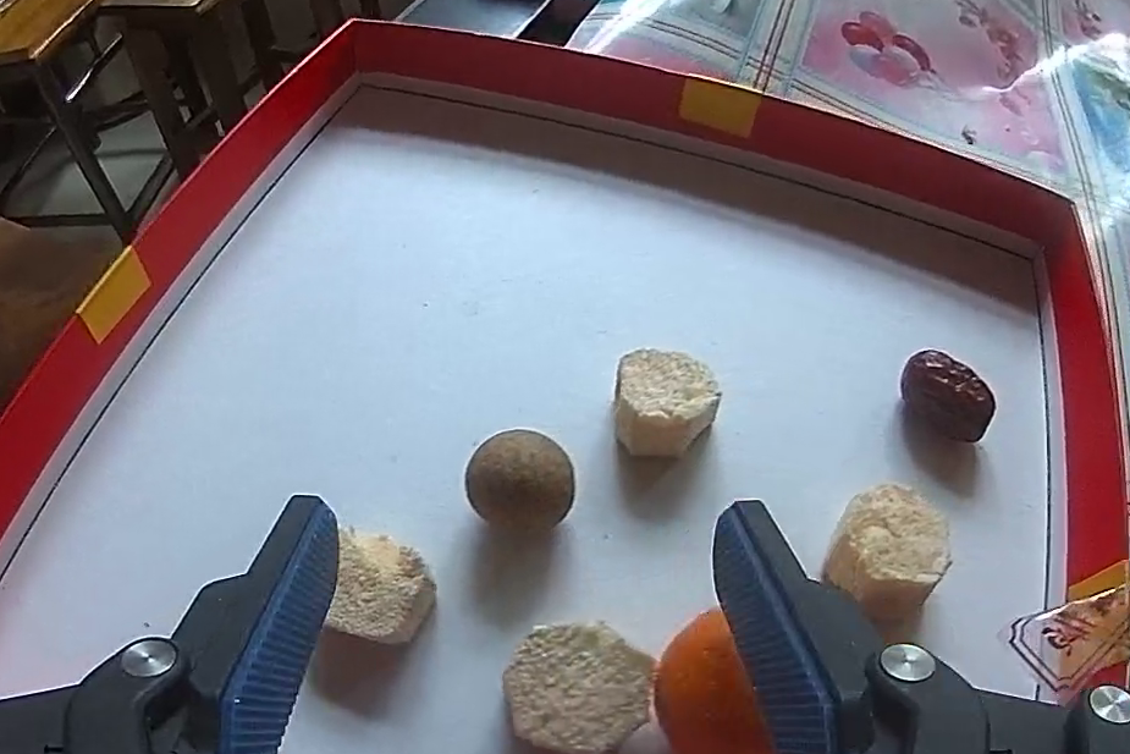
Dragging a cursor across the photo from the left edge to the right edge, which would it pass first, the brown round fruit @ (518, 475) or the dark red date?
the brown round fruit
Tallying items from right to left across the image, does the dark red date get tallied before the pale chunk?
yes
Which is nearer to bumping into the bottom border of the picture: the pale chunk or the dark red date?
the pale chunk
